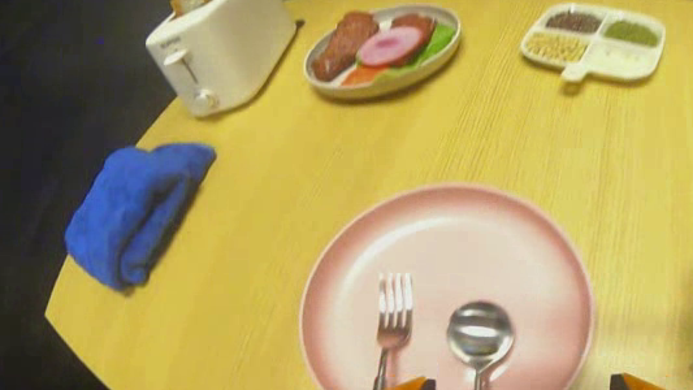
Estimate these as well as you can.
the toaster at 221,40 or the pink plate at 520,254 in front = pink plate
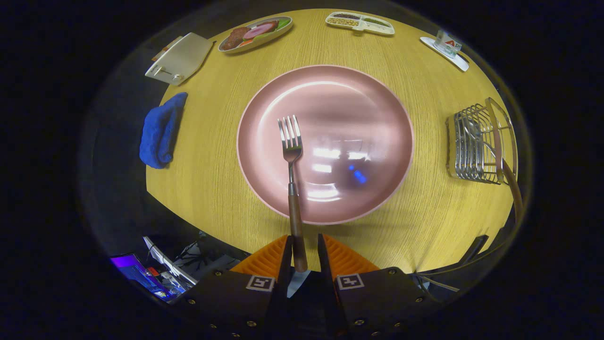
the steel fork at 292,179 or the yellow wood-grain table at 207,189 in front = steel fork
